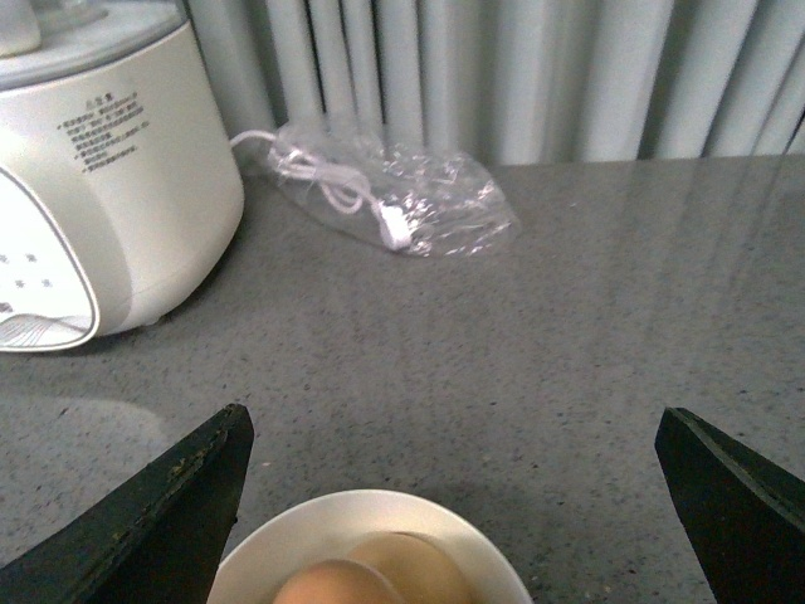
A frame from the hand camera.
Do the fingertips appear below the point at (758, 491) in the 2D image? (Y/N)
N.
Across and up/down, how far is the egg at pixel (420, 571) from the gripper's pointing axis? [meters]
The gripper should go 0.002 meters left and 0.095 meters down.
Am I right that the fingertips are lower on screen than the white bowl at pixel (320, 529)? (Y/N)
N.
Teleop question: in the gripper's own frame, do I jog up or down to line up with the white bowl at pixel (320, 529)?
Move the gripper down.
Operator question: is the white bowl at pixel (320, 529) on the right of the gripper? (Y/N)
N
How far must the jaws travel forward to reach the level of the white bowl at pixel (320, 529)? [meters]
0.045 meters ahead.
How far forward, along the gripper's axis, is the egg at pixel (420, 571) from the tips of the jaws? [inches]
Something like 1.1 inches.
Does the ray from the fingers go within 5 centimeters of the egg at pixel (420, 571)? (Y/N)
N
